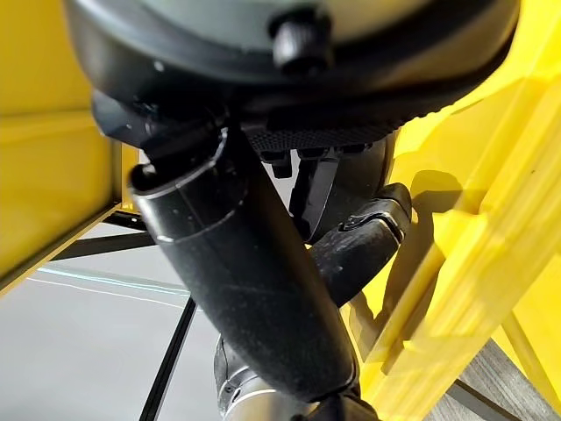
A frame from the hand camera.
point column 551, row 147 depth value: 100 mm
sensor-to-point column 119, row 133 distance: 55 mm
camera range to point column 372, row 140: 76 mm
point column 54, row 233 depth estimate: 386 mm
